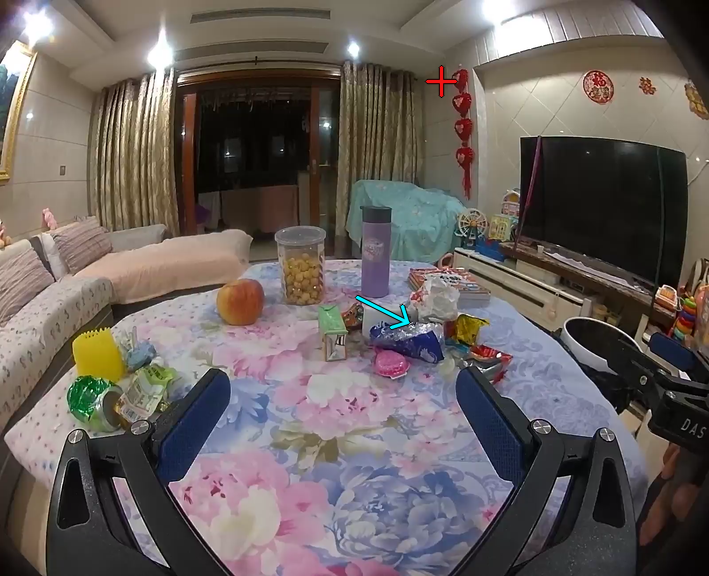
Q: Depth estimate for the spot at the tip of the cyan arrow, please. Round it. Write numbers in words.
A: Thirty-eight centimetres
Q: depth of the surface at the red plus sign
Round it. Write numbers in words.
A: Two hundred eleven centimetres
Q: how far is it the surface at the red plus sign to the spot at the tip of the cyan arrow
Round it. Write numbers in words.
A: Three hundred one centimetres
